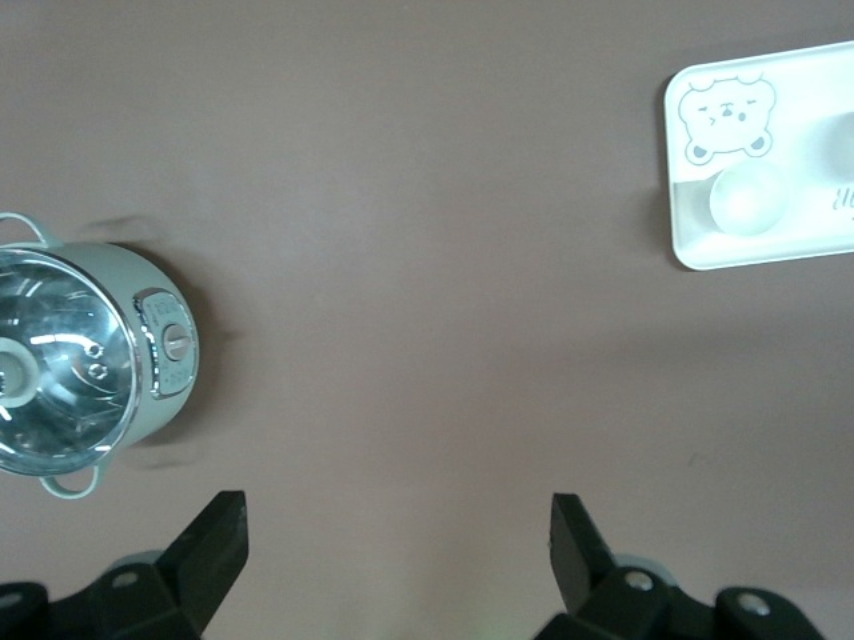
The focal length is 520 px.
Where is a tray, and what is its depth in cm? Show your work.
Location: (761, 127)
Edges: (757, 56), (771, 260)
Span in the image = √((771 − 757)² + (260 − 56)²) = 204 px
Actual span ≈ 22.1 cm
Distance = focal length × actual span ÷ span in the image = 520 × 22.1 ÷ 204 = 56.3 cm
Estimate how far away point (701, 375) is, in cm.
61.5
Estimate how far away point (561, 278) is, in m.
0.608
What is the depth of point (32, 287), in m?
0.566
